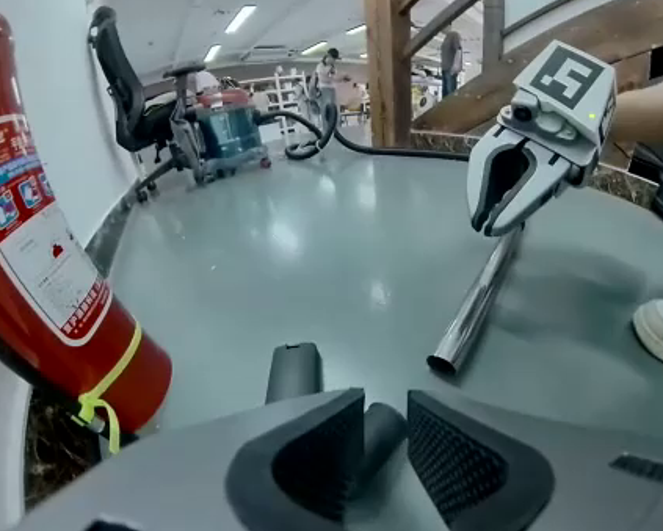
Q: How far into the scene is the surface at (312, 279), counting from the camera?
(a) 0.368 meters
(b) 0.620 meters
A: a
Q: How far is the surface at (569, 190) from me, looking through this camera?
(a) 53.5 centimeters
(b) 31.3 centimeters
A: a
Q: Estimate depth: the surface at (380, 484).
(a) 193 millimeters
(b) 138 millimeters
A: b
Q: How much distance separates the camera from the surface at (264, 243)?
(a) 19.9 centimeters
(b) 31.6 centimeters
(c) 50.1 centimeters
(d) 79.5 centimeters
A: c
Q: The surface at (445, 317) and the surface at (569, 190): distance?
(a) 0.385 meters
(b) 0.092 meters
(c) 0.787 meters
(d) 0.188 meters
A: c
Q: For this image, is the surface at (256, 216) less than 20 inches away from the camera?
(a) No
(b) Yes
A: a
